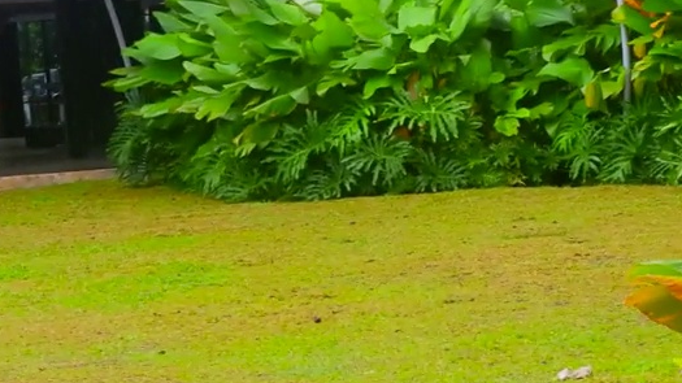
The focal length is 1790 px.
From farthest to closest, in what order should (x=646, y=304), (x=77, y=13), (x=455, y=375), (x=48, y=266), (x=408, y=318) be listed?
(x=77, y=13) → (x=48, y=266) → (x=408, y=318) → (x=455, y=375) → (x=646, y=304)

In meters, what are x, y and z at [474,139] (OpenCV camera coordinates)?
(0.98, -0.38, 13.34)

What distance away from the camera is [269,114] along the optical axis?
13554 millimetres

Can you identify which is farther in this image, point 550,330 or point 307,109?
point 307,109

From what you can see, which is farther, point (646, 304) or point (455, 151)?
point (455, 151)

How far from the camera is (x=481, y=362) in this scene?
6.40m

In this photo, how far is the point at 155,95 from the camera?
53.5 feet

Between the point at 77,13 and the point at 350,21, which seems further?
the point at 77,13

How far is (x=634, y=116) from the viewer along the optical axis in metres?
13.4

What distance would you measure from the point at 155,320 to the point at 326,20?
6022 mm

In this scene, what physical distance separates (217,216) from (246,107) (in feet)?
5.35

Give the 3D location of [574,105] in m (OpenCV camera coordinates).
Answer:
(1.75, -0.64, 13.63)

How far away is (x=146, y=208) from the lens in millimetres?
13422

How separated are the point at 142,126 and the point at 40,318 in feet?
25.4

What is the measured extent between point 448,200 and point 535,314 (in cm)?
498

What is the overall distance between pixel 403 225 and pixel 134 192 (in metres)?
4.48

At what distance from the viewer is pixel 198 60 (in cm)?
1479

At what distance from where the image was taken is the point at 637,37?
1372 centimetres

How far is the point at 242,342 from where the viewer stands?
7.20 m

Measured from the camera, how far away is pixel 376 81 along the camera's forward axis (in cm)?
1333

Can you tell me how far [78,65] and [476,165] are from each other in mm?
9167

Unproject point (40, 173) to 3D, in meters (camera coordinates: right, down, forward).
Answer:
(-3.20, -0.20, 19.02)

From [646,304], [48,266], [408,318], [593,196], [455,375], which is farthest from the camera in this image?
[593,196]
